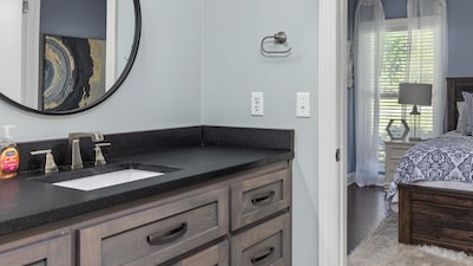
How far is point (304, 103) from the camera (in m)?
2.099
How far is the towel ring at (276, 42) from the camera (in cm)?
217.0
